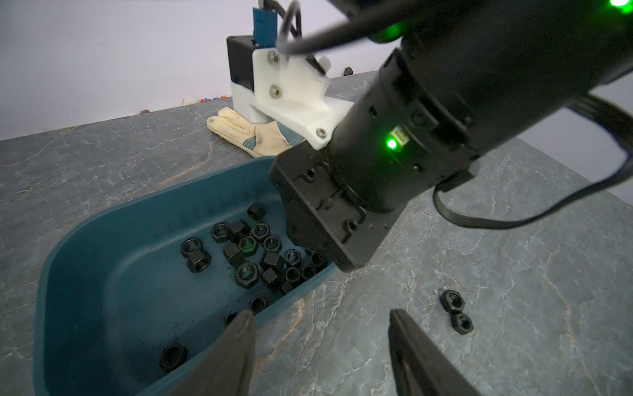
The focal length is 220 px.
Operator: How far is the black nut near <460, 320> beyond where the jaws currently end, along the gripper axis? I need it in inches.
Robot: 3.9 inches
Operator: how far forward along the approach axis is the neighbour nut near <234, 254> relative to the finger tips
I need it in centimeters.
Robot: 12.7 centimeters
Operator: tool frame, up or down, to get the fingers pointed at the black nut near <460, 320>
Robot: down
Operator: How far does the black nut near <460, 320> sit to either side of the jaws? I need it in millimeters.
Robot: right: 158 millimeters
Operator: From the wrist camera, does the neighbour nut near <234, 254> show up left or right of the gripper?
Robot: left
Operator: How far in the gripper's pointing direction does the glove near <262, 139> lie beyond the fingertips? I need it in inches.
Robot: 12.3 inches
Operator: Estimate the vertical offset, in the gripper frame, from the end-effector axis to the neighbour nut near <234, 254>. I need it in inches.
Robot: down: 3.0 inches
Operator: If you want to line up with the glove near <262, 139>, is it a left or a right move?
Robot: left
